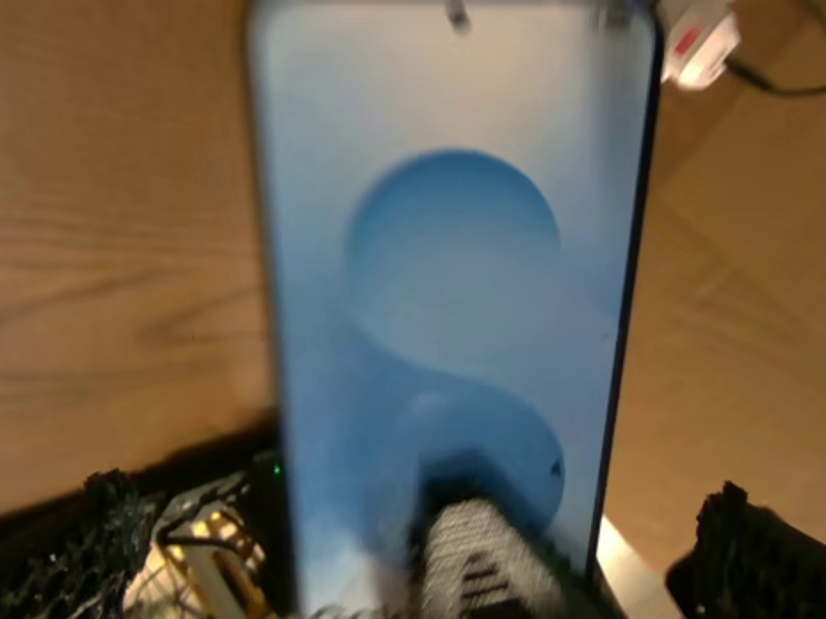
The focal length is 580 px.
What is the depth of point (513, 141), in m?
0.102
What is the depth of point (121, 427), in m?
0.360
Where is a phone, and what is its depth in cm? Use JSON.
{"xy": [456, 114], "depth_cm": 9.9}
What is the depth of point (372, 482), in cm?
12.2
